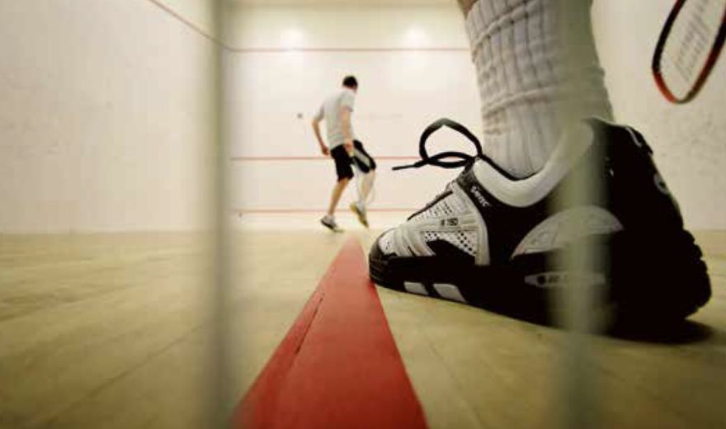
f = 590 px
- distance camera the shoe sole @ column 542, row 280
Round it. Say it as you would aloud.
- fifty-three centimetres
- ok so the spot at column 227, row 219 and the spot at column 509, row 268, which one is further away from the camera in this shot
- the spot at column 509, row 268
- What's the distance to the black and white athletic shoe @ column 535, row 231 from the camera position? Round it. Say it as you would aloud.
- fifty-three centimetres
- What's the distance from my viewpoint to the spot at column 516, row 26? Round it. Say it as you would aloud.
- fifty-four centimetres
- Report the point-to-point distance between the shoe sole @ column 542, row 280 and the black and white athletic shoe @ column 535, row 231. Round it. Say it as you would aloud.
- four centimetres
- What distance separates the spot at column 619, row 233 from the camera? Round it. Say it as you would aloud.
- fifty-one centimetres
